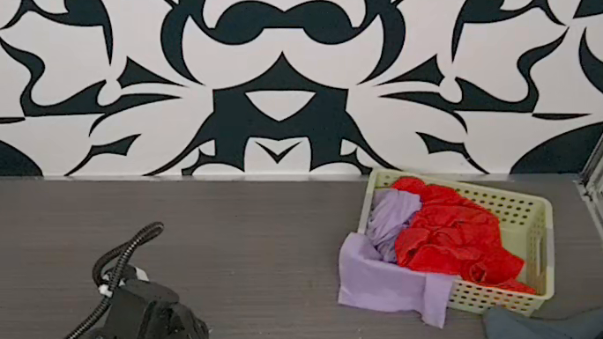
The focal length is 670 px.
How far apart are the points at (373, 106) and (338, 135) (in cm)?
8.9
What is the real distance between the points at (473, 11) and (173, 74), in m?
0.485
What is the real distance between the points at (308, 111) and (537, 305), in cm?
49.0
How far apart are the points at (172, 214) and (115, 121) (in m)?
0.199
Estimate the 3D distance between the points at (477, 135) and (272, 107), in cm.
37.8
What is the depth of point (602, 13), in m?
1.037
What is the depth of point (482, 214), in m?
1.108
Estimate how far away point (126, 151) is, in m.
1.242
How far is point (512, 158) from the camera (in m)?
1.250
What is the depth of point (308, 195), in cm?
127.2
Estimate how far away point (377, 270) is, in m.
1.020
